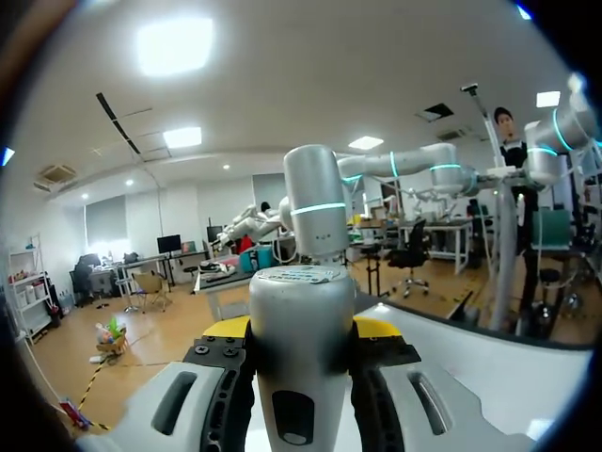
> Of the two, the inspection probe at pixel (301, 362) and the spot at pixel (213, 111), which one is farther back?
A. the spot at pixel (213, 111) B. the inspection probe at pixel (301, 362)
A. the spot at pixel (213, 111)
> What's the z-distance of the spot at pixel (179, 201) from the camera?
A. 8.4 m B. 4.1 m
B. 4.1 m
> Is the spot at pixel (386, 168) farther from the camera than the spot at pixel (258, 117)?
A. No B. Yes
A. No
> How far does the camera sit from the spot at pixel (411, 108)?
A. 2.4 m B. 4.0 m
A. 2.4 m
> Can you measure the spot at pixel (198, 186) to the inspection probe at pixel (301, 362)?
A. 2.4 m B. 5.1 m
B. 5.1 m
